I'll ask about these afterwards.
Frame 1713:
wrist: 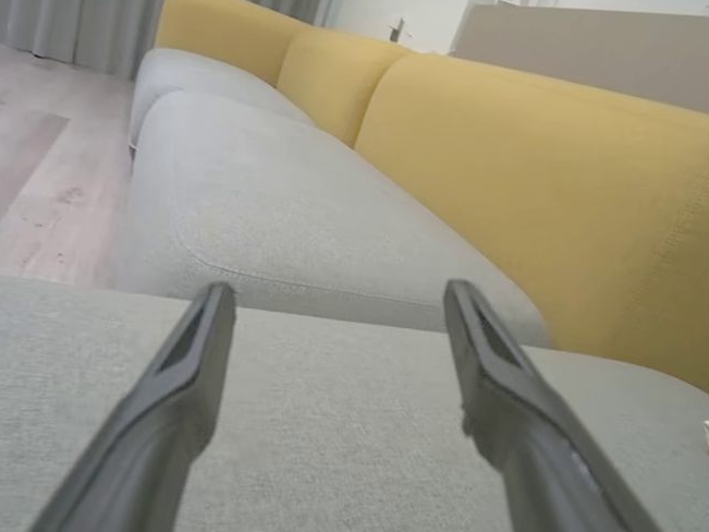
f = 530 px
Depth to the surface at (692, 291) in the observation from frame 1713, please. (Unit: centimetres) 73.2
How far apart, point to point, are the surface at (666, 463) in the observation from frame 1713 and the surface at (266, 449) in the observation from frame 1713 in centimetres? 30.7
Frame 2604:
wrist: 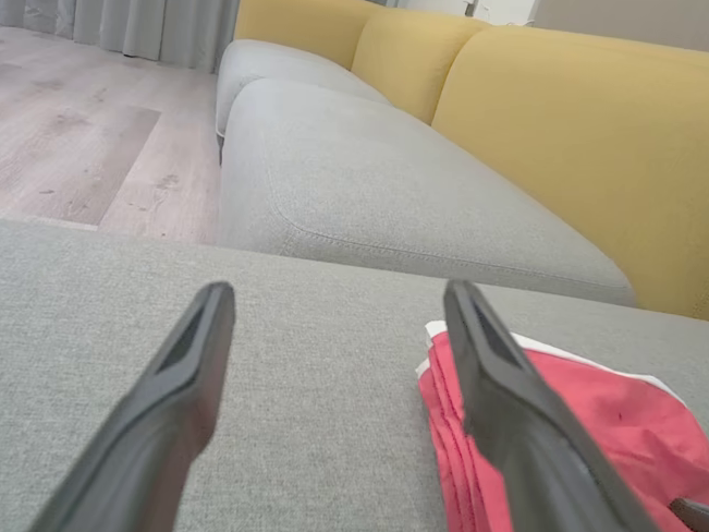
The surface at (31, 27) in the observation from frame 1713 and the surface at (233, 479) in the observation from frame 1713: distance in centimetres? 353.7
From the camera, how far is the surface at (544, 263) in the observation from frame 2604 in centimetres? 70.8
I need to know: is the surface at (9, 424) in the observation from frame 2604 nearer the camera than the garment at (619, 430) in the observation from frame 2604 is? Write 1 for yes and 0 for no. 1
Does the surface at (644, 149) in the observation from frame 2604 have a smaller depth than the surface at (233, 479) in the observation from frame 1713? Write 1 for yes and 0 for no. 0
